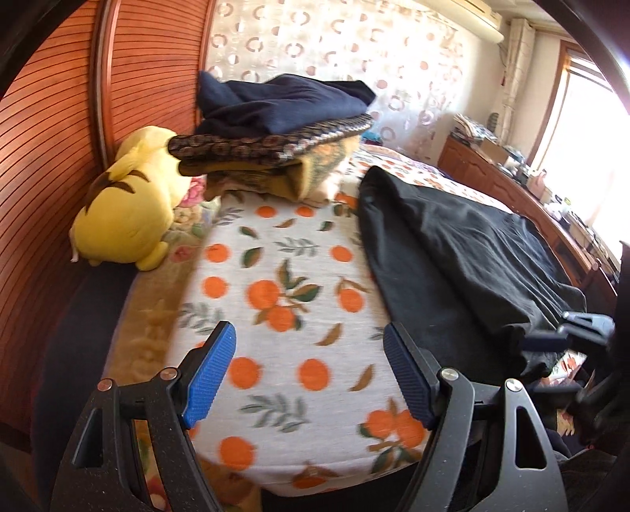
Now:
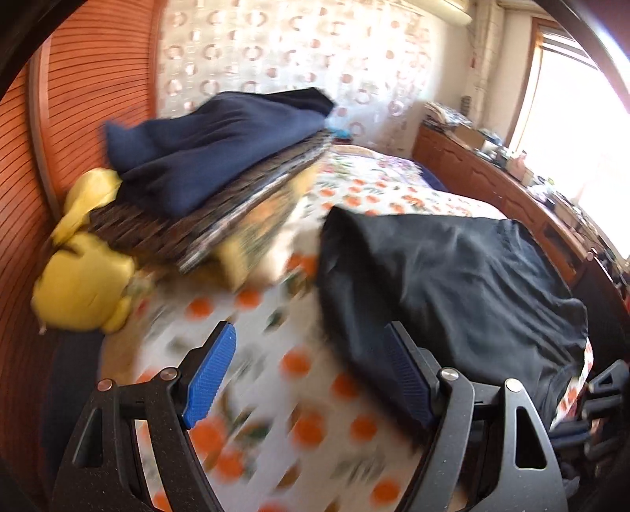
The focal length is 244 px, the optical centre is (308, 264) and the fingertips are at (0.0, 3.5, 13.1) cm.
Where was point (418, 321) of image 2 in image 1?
[434, 247]
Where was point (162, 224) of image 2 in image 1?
[255, 139]
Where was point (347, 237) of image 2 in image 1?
[379, 190]
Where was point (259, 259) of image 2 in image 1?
[319, 182]
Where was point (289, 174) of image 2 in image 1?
[343, 133]
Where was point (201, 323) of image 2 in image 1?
[266, 220]
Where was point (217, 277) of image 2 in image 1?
[286, 186]
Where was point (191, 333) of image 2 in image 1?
[258, 225]
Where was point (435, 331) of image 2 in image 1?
[448, 255]
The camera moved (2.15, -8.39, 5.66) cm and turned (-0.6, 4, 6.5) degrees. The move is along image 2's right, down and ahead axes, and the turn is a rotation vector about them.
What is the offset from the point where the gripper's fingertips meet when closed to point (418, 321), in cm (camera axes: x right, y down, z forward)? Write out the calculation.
Same point in image 1: (434, 247)
Lens distortion: too large to triangulate
Estimated depth: about 19.1 cm
Right of the camera: about 9.5 cm
Down from the camera: about 4.9 cm
From the fingertips = (right, down, depth) - fingertips = (9.5, 4.9, 19.1) - (0.0, 3.5, 13.1) = (9.5, 1.4, 6.0) cm
If I closed now, would that point be between the fingertips? no
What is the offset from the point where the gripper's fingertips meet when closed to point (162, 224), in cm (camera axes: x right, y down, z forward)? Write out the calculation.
Same point in image 1: (255, 139)
Lens distortion: too large to triangulate
Estimated depth: about 13.2 cm
Right of the camera: about -9.2 cm
Down from the camera: about -2.5 cm
From the fingertips = (right, down, depth) - fingertips = (-9.2, -2.5, 13.2) - (0.0, 3.5, 13.1) = (-9.2, -6.0, 0.1) cm
If I closed now, would that point be between the fingertips? no
